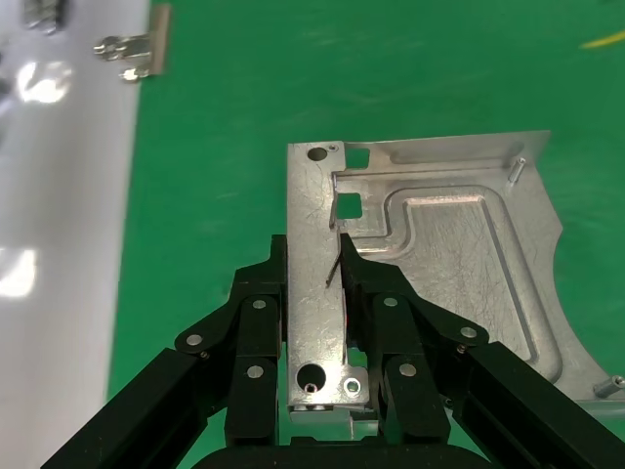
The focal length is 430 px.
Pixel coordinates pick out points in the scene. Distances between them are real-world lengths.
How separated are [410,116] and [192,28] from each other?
0.195 m

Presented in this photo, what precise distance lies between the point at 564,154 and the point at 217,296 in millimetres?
199

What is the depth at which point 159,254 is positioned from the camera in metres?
0.263

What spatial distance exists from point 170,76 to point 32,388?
33.3 cm

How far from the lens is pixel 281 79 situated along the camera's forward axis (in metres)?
0.290

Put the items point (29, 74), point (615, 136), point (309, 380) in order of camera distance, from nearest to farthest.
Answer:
point (309, 380) < point (615, 136) < point (29, 74)

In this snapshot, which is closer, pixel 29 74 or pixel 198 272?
pixel 198 272

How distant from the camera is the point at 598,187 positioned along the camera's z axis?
0.704ft

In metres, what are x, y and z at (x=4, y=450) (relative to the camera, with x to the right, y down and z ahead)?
(-0.301, 0.212, 0.389)

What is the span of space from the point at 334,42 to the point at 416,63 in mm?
59

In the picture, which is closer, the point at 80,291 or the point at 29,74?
the point at 80,291

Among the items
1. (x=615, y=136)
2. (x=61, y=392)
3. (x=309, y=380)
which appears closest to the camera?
(x=309, y=380)

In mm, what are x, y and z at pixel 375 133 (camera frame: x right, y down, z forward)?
(37, -60, 257)

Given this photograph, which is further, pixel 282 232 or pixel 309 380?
pixel 282 232

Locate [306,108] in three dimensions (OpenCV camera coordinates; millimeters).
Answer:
(-5, -81, 275)

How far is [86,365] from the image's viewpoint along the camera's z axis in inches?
15.37

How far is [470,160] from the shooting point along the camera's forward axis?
20.9 centimetres

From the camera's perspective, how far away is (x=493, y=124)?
0.240 m

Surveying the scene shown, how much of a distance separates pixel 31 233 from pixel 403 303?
0.484m

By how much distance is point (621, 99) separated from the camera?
227 millimetres

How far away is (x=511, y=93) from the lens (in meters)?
0.244

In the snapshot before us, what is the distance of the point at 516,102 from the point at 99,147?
0.429 metres

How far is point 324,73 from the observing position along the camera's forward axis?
0.282 metres
